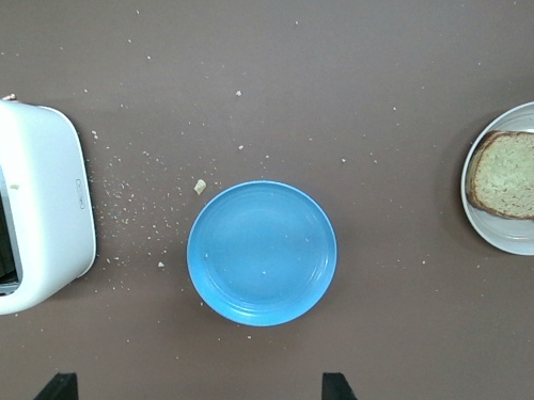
[request] where is the blue plate @ x=261, y=250 relative to the toaster @ x=12, y=154 in camera left/right, up/down, forward/back terms? [centimeters] Count left and up and forward as positive.
[reply] -25.2, -10.2, 16.8
[request] Which side is the top bread slice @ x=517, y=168 on compared to the toaster in the image, right or left?
[reply] right
[request] Tell me whether the blue plate @ x=261, y=250 needs to go down or up in the image to reach the top bread slice.
[reply] up
[request] Compared with 30 cm, is the blue plate @ x=261, y=250 narrower? True or false?
[reply] True
